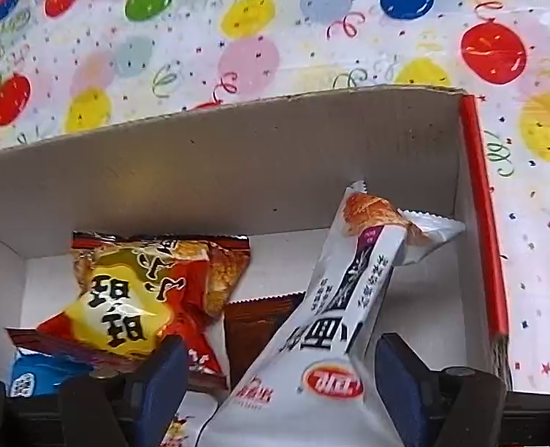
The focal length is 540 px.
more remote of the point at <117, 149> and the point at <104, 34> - the point at <104, 34>
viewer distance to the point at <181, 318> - 23.6 centimetres
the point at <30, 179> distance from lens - 25.4 centimetres
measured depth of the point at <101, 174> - 25.1 centimetres
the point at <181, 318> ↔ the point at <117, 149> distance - 8.0 centimetres
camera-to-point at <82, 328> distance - 23.6 centimetres
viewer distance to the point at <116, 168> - 24.8 centimetres
